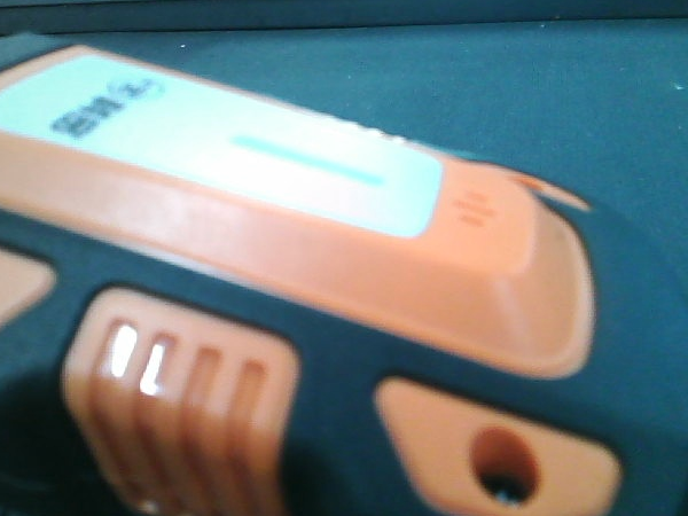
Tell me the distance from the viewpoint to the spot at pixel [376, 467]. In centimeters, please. 5.1 cm.
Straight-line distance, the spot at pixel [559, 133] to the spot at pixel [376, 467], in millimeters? 405 mm.
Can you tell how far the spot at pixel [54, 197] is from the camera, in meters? 0.057 m.
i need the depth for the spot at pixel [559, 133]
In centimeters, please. 41.1 cm.
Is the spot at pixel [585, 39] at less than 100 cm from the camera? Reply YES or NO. YES.
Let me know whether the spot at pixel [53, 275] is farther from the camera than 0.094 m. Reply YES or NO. NO.
